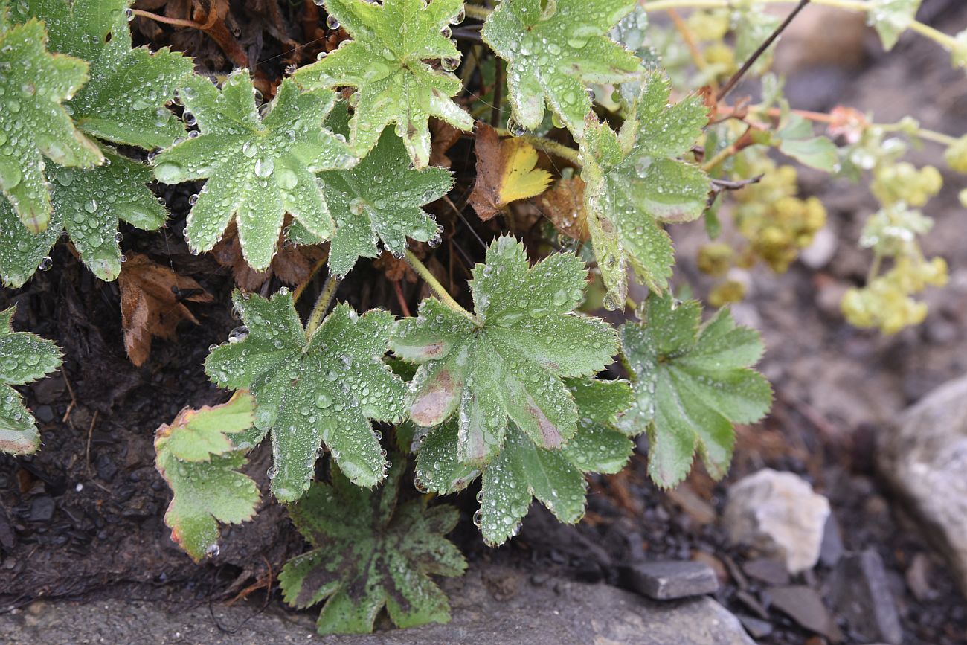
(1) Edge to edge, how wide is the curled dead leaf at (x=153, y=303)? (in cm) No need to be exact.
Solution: roughly 2 centimeters
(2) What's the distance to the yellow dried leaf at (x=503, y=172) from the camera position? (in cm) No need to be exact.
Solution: I'd say 20 centimeters.
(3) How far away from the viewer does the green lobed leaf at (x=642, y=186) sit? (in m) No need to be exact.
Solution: The green lobed leaf at (x=642, y=186) sits about 0.20 meters away.
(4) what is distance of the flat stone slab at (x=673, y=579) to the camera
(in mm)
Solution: Depth: 229 millimeters.
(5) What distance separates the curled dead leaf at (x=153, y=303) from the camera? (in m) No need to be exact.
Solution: About 0.20 meters.
